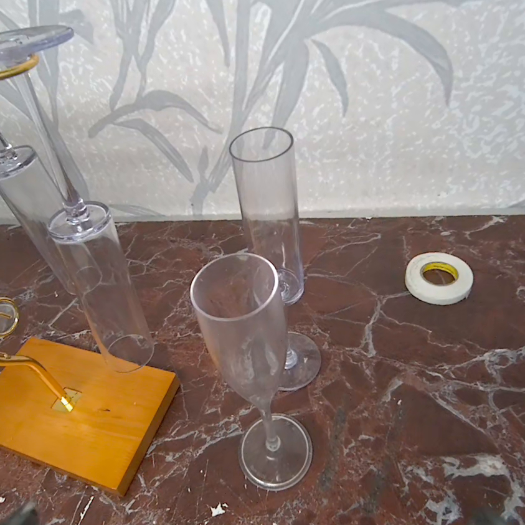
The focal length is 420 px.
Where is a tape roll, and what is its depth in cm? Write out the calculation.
Pixel: (439, 294)
Edges: (405, 278), (473, 278)
Apparent span = 473 - 405 = 68 px
Physical span: about 7.6 cm
Depth = focal length * physical span / apparent span = 420 * 7.6 / 68 = 46.9 cm
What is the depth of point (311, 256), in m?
0.573
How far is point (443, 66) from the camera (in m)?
0.503
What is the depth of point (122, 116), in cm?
62.5
